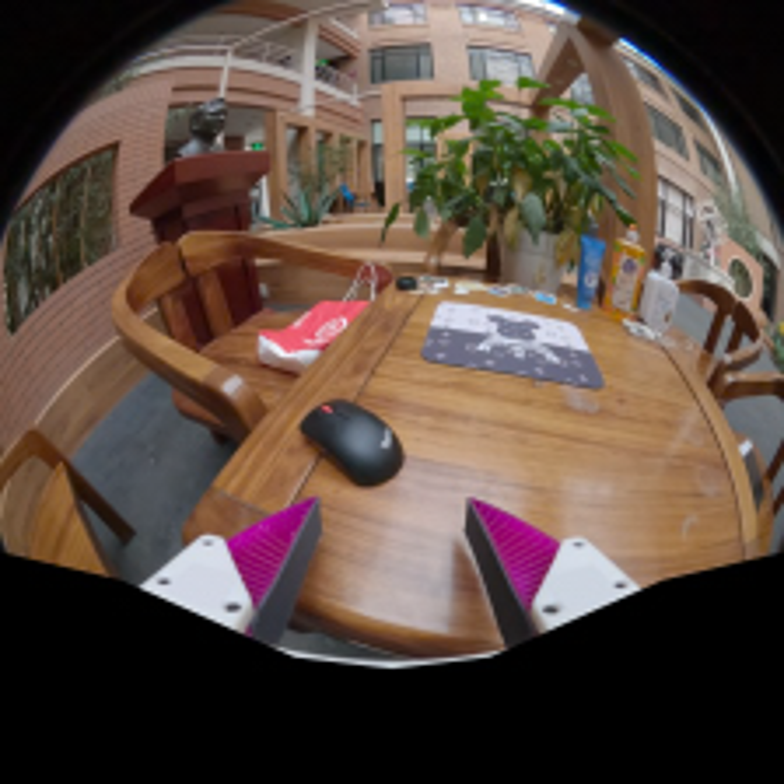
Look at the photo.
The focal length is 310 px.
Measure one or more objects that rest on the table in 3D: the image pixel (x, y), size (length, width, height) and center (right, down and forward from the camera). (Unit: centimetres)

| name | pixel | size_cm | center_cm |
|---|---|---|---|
| black computer mouse | [355, 439] | [9.2, 4.9, 2.7] | [-3.5, 4.2, 25.9] |

